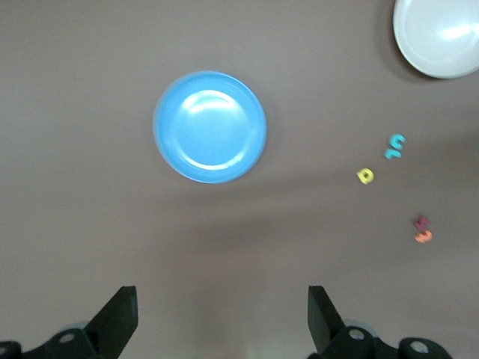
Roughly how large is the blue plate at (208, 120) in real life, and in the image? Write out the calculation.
Actual span ≈ 20.2 cm
Edges: (153, 127), (266, 127)
Span in pixels = 266 - 153 = 113 px
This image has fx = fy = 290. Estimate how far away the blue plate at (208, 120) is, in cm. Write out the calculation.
Depth = focal length * actual span / span in pixels = 290 * 20.2 / 113 = 51.8 cm
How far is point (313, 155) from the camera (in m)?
0.555
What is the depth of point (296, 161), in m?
0.557
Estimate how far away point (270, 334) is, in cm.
63.3
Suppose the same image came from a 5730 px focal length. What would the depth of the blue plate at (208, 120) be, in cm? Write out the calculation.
Depth = focal length * actual span / span in pixels = 5730 * 20.2 / 113 = 1024.3 cm
